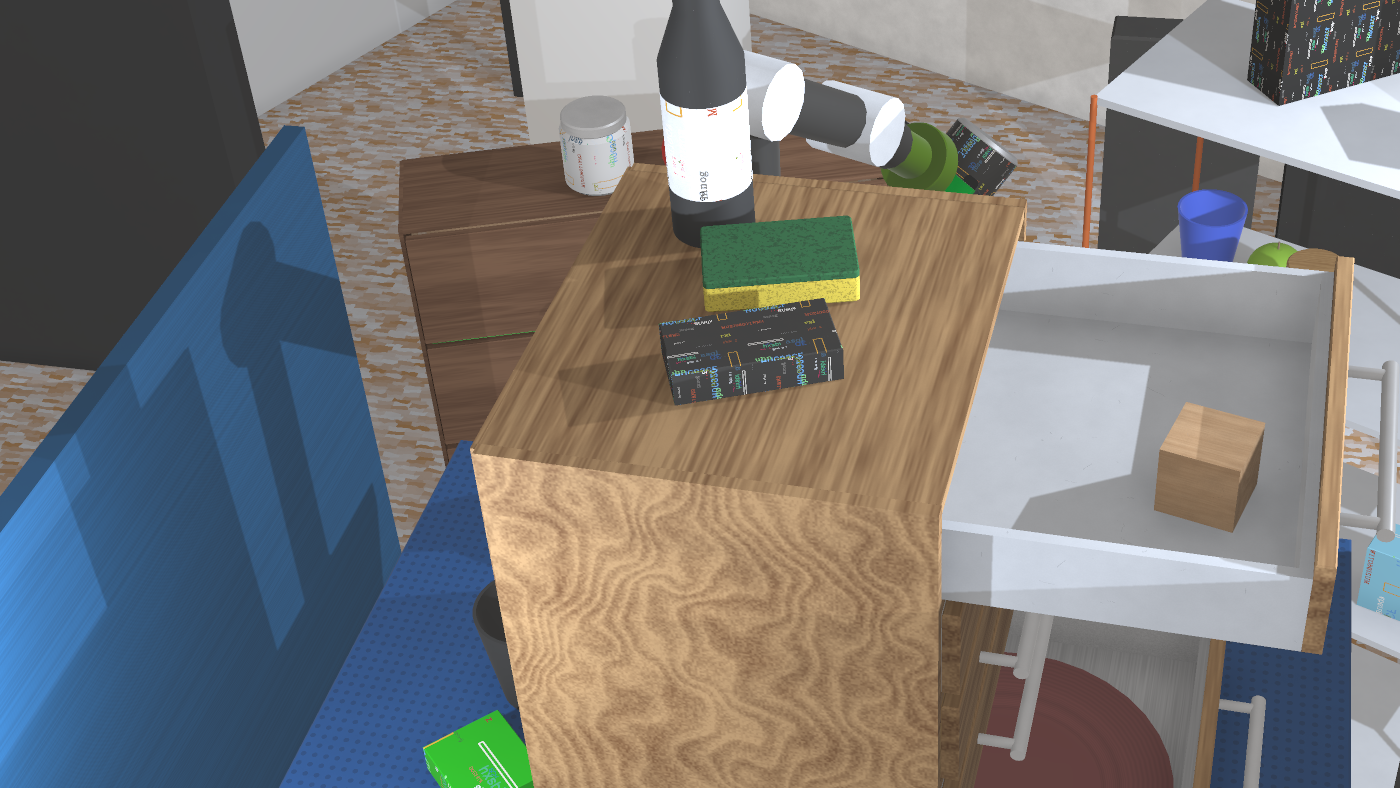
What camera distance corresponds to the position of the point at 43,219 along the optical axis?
3410 mm

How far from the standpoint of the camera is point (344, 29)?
14.435 feet

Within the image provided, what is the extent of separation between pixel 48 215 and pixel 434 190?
1.218m

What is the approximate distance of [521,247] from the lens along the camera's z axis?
2421 mm

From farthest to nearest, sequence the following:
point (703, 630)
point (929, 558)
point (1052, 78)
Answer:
point (1052, 78) > point (703, 630) > point (929, 558)

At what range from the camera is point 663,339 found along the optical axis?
130.3cm

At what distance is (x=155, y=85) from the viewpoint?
3166 mm

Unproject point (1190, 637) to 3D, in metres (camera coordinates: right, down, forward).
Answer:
(0.401, 0.199, 1.633)

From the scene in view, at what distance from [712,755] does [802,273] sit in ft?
1.116

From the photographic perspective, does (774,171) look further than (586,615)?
Yes

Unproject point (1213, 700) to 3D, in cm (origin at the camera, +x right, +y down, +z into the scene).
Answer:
(39.2, 23.4, 152.5)

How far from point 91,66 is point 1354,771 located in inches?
85.43

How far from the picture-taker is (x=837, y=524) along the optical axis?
3.990 ft

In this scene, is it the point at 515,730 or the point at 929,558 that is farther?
the point at 515,730

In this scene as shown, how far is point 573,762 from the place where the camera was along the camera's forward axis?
143.7cm

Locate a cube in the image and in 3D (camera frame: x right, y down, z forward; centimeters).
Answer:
(1208, 466), at (32.0, 4.6, 125.6)

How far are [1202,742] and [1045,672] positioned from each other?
0.569 feet

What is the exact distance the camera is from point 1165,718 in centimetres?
160.6
